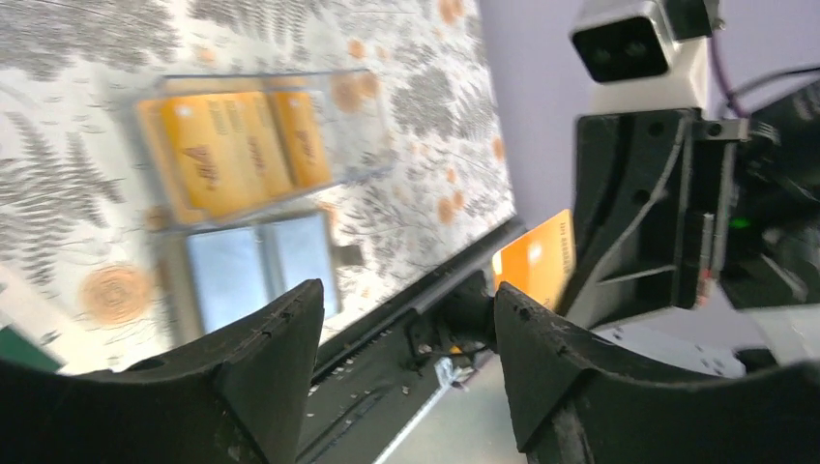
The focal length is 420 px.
need to line the fingers up with the orange-yellow credit card near x=534, y=263, which way, left or right? Reply in plain English.
=> Right, judging by the image.
Report the distance the orange-yellow credit card near x=534, y=263 lies ahead of the fingertips along the gripper's heading. Reply in plain English.
=> 22 mm in the pointing direction.
